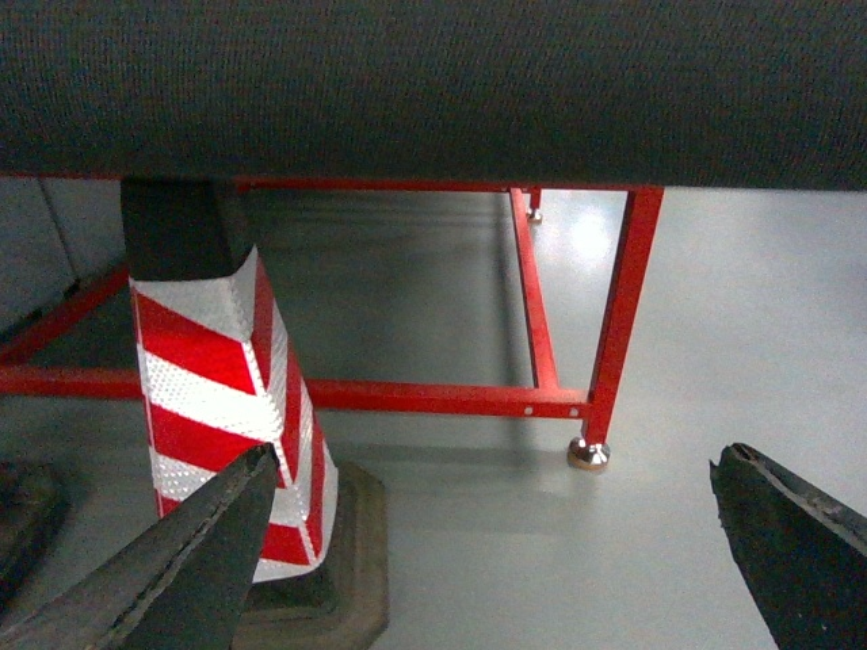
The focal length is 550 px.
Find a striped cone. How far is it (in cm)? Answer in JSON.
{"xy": [224, 389], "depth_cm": 59.0}
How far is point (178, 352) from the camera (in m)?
0.568
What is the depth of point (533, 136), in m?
0.162
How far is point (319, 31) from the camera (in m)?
0.144
